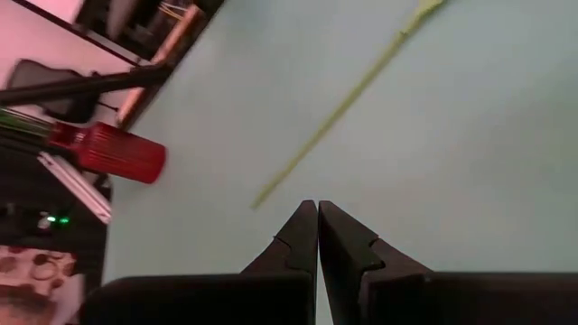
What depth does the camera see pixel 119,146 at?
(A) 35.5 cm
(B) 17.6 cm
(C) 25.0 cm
A

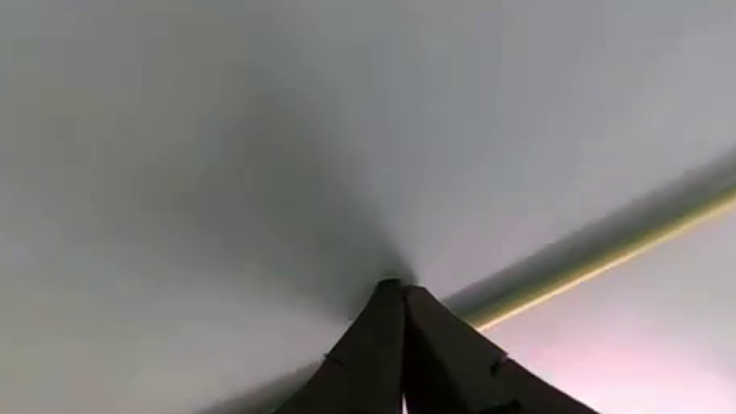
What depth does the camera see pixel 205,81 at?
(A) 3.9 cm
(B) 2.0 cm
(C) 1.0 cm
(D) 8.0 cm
D

